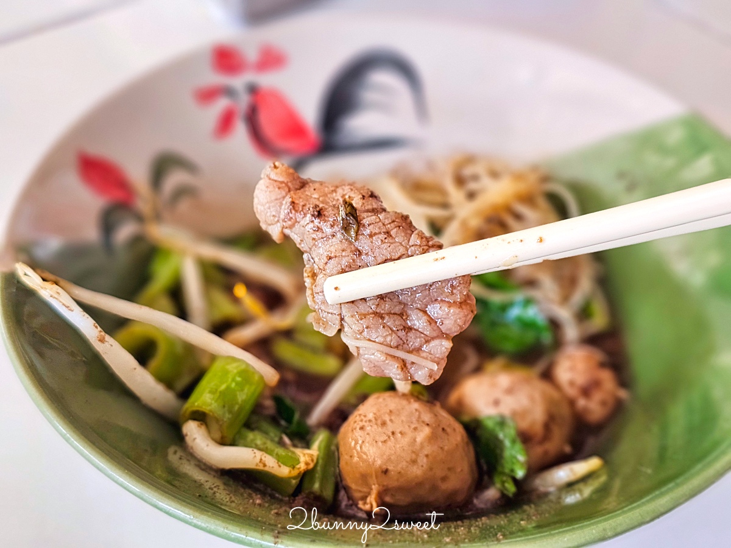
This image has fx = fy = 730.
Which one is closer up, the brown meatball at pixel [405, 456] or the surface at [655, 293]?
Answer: brown meatball at pixel [405, 456]
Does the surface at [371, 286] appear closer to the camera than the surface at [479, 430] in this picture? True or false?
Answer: True
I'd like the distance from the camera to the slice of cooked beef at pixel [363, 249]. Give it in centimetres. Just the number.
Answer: 13.7
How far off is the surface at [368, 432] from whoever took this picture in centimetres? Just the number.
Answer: 14.5
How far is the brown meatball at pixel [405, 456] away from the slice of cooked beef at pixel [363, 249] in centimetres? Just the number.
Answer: 4.1
